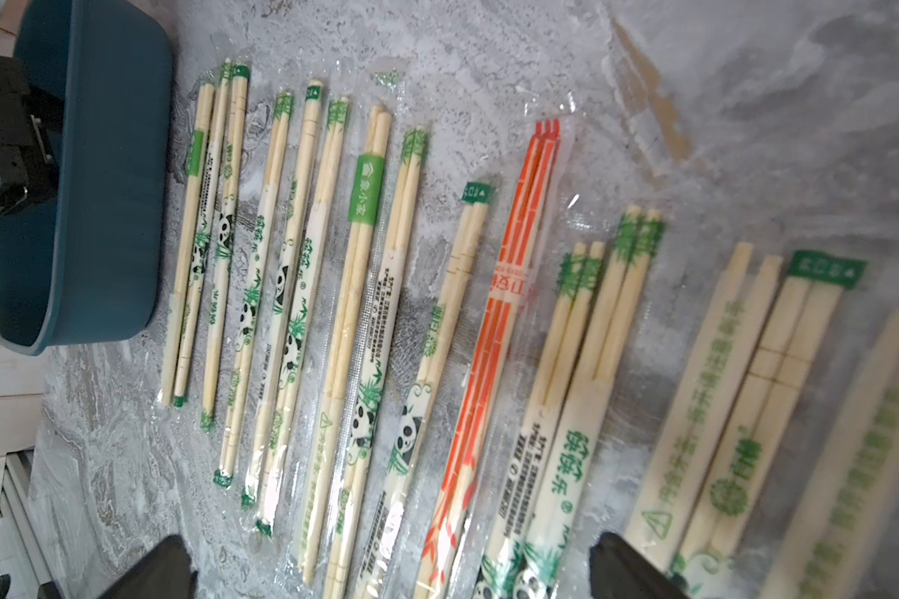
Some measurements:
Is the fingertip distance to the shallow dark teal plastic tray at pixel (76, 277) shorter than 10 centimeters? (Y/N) N
